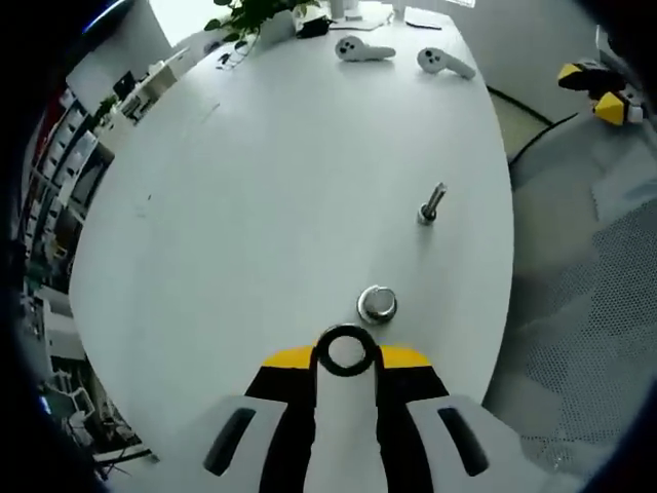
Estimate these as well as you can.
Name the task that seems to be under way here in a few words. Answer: Handling small metal parts
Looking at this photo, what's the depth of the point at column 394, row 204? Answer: ~23.3 cm.
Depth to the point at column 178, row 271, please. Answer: ~23.7 cm.
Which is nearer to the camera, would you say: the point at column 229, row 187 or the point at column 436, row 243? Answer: The point at column 436, row 243.
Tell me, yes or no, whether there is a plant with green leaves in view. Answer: Yes, a plant with green leaves is at the far end of the table.
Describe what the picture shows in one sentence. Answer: A wide-angle view from above a gripper shows a white table with a few small metal parts on it, two white handheld controllers and a green plant near the far edge, and cluttered shelves off to the left.
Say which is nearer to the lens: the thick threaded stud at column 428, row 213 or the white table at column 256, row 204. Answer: The thick threaded stud.
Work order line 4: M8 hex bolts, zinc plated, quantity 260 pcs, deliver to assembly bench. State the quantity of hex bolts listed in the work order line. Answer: 260 pcs
